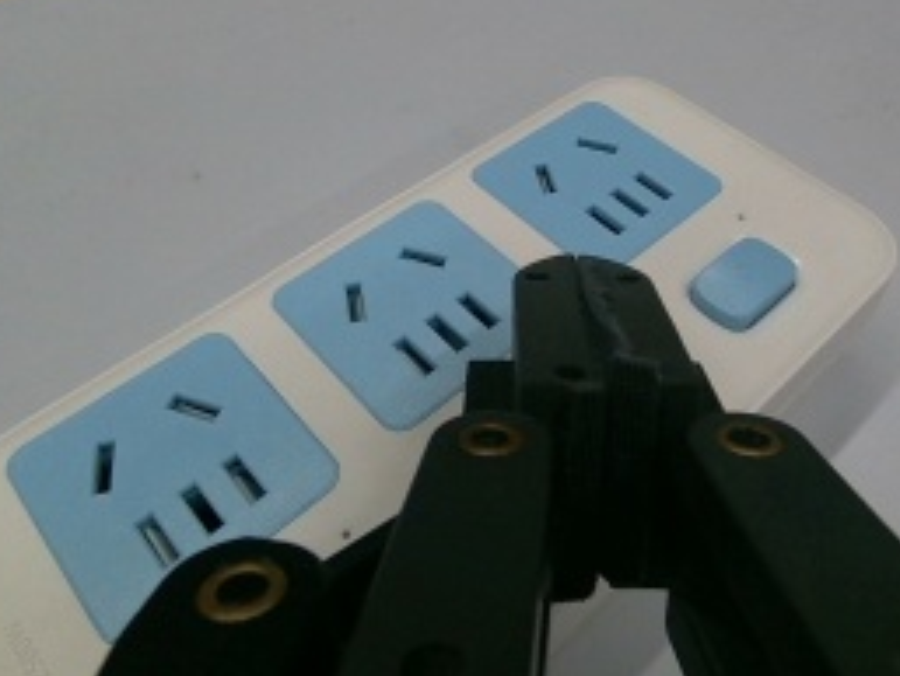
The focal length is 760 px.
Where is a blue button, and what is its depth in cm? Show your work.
Location: (747, 278)
Endpoints: (719, 259), (769, 308)
Apparent size = sqrt((769 - 719)**2 + (308 - 259)**2) = 70 px
Physical size ~ 1.1 cm
Depth = focal length * physical size / apparent size = 760 * 1.1 / 70 = 11.9 cm
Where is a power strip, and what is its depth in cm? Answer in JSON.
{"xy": [250, 432], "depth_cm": 10.6}
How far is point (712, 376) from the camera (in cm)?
11.4
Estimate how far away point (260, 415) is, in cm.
10.8
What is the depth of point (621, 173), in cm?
13.9
